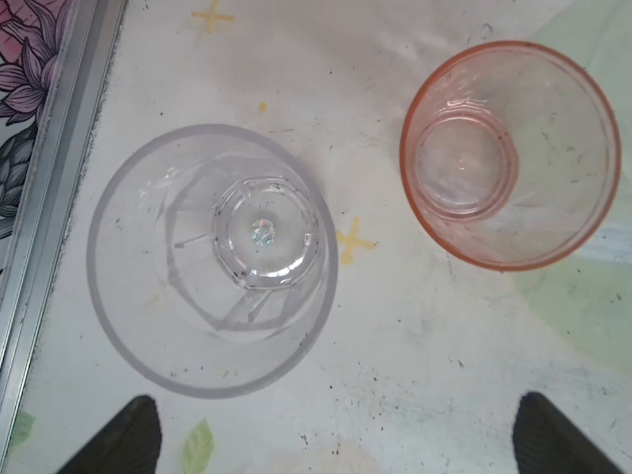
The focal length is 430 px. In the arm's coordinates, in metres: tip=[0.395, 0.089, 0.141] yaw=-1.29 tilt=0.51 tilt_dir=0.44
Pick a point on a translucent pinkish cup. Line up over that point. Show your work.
Translucent pinkish cup: at (509, 131)
Going straight down, the gripper lands at: (357, 292)
Offset right in the image ≈ 0.079 m
Offset up in the image ≈ 0.078 m
Image right, in the arm's axes = (cos(yaw), sin(yaw)) = (cos(-1.29), sin(-1.29)) = (0.277, -0.961)
Image up, in the arm's axes = (-sin(yaw), cos(yaw)) = (0.961, 0.277)
Move = offset right × image right + offset up × image up = 0.079 × (0.277, -0.961) + 0.078 × (0.961, 0.277) = (0.097, -0.054) m
New position = tip + move = (0.395, 0.089) + (0.097, -0.054) = (0.492, 0.035) m
Distance to move = √(0.097² + (-0.054)²) = 0.111 m
Lined up before the move (within 0.02 m)? 0.111 ≥ 0.02, so no
